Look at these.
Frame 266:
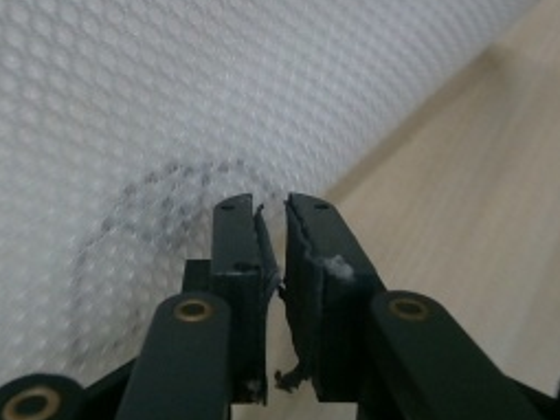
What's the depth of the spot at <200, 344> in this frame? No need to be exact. Approx. 6 centimetres.
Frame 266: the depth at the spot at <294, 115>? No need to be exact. Approx. 11 centimetres.
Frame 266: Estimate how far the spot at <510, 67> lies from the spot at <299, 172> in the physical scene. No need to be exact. Approx. 10 centimetres.
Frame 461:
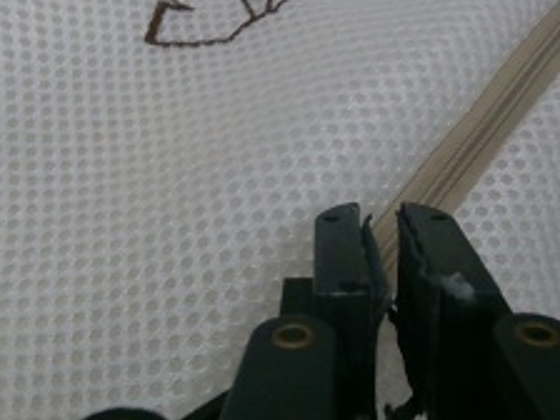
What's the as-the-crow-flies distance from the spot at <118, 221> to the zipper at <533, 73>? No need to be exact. Approx. 12 centimetres.
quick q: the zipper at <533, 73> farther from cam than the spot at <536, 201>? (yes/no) Yes.
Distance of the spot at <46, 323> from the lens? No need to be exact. Approx. 13 centimetres.
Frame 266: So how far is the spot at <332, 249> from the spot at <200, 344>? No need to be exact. Approx. 3 centimetres.
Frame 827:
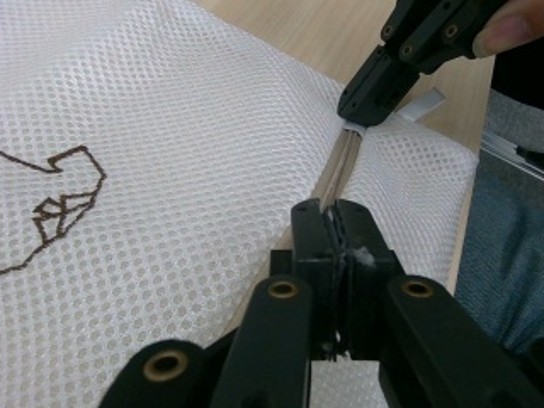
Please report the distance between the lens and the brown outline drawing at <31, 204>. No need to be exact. Approx. 15 centimetres.
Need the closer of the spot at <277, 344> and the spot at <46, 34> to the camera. The spot at <277, 344>.
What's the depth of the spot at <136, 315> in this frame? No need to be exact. Approx. 14 centimetres.
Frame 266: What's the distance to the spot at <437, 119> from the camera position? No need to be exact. Approx. 16 centimetres.
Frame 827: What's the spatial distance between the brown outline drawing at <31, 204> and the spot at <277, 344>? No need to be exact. Approx. 14 centimetres.
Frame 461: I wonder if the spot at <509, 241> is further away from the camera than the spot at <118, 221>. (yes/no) No.
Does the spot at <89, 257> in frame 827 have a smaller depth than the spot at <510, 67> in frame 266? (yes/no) Yes.
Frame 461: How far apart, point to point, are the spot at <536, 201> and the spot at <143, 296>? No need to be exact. Approx. 9 centimetres.
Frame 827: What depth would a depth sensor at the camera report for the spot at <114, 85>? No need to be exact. Approx. 19 centimetres.
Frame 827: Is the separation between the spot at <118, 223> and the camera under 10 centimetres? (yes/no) No.
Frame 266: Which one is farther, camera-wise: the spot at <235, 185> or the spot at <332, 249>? The spot at <235, 185>.
